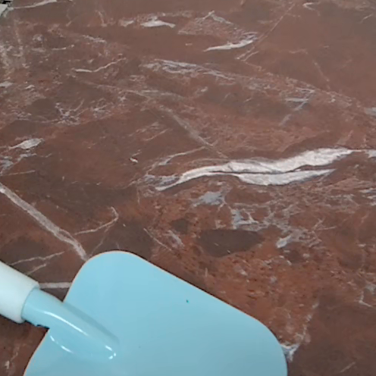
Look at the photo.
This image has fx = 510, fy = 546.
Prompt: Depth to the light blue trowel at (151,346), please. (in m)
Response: Its depth is about 0.197 metres.

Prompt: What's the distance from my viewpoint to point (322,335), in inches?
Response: Close to 8.6 inches.

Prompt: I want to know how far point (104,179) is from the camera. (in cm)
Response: Roughly 26.9 centimetres from the viewpoint.

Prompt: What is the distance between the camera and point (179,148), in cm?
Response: Estimated at 28.6 centimetres.

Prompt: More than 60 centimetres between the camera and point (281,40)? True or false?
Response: False

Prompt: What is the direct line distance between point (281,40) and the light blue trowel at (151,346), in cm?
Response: roughly 22.8 centimetres

